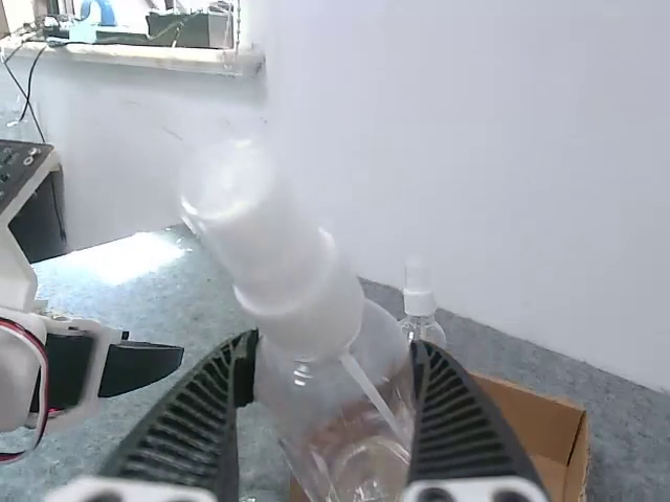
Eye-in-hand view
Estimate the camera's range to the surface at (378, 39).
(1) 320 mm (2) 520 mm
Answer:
2
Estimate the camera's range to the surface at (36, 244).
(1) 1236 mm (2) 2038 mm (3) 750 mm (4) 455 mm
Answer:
1
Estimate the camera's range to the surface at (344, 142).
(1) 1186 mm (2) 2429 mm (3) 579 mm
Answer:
3
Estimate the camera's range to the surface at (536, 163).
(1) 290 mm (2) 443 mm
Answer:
2
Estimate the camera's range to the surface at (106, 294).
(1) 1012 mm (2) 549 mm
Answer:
2
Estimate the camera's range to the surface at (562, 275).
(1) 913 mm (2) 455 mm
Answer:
2
